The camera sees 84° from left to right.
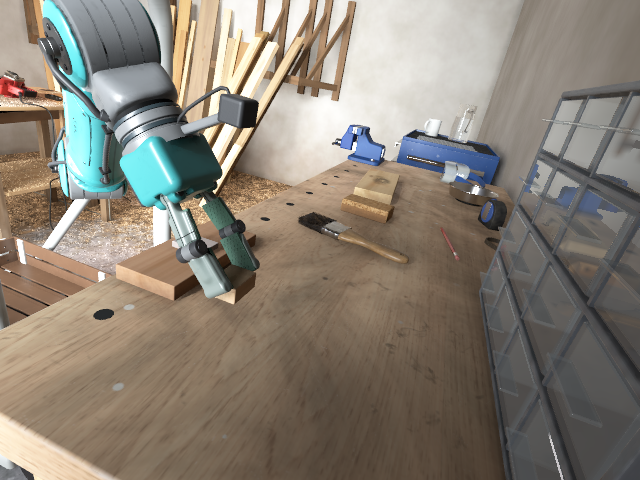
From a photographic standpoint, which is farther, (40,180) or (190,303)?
(40,180)

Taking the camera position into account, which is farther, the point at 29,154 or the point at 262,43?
the point at 29,154

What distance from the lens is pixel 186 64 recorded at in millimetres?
3728

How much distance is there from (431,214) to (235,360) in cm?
70.8

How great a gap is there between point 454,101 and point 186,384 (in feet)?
11.748

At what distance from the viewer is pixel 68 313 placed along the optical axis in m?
0.362

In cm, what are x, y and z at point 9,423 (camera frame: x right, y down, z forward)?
(-22.2, 13.1, 25.4)

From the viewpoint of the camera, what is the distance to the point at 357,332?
41.8 cm

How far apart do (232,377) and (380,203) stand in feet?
1.917

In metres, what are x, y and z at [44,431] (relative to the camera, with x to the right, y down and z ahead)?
(-0.195, 0.135, 0.252)

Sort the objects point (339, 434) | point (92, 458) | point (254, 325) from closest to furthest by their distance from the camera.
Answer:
point (92, 458) → point (339, 434) → point (254, 325)

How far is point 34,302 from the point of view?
126.5cm

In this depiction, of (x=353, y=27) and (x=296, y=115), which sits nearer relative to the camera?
(x=353, y=27)

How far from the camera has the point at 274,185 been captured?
402.4 centimetres

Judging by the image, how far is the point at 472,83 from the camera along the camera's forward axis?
3.211 meters

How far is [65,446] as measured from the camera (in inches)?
9.66

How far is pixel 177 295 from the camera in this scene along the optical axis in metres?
0.412

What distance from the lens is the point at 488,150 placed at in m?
1.986

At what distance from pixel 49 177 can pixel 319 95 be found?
251.6 centimetres

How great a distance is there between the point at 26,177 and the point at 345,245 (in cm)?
225.8

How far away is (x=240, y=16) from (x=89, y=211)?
2.533 metres

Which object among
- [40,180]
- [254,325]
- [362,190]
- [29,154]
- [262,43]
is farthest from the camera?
[29,154]

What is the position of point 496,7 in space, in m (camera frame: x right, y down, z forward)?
(1.475, -1.943, 2.977)
